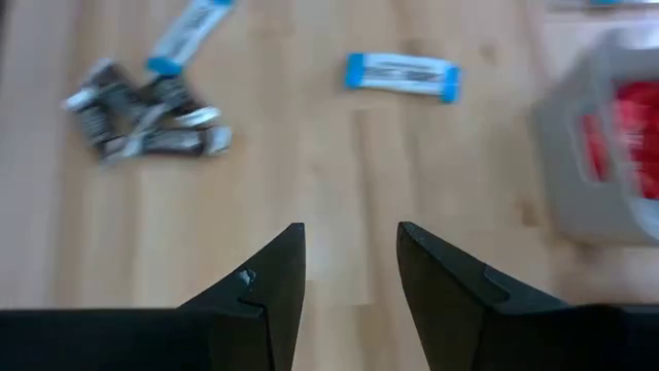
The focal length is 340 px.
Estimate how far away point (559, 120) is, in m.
0.24
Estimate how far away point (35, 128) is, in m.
0.29
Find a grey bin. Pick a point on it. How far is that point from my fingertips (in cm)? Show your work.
Where the fingertips would meet: pixel (360, 240), depth ≈ 10.9 cm
Grey bin: pixel (602, 212), depth ≈ 20.2 cm
Forward = object depth − fingertip depth = 20.2 − 10.9 = 9.3 cm
Right of the fingertips ≈ 15.7 cm
Down from the fingertips ≈ -0.1 cm
Distance = √(forward² + right² + down²) = √(9.3² + 15.7² + (-0.1)²) = 18.2 cm
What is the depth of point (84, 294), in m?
0.25
